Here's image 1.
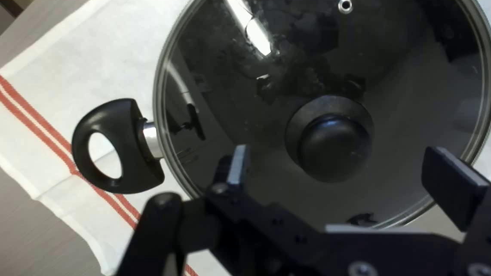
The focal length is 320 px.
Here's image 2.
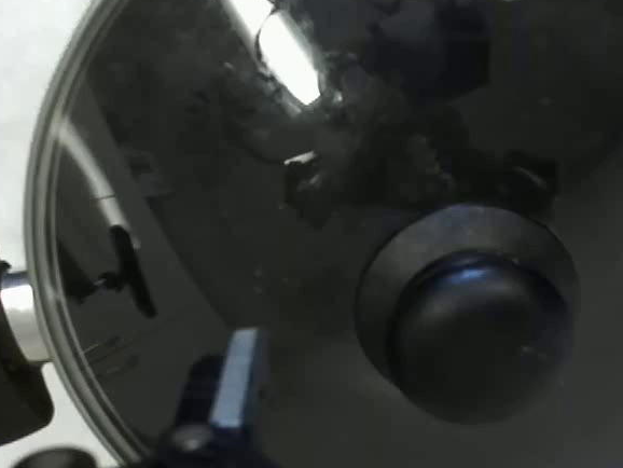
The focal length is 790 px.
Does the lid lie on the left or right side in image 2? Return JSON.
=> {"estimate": "right"}
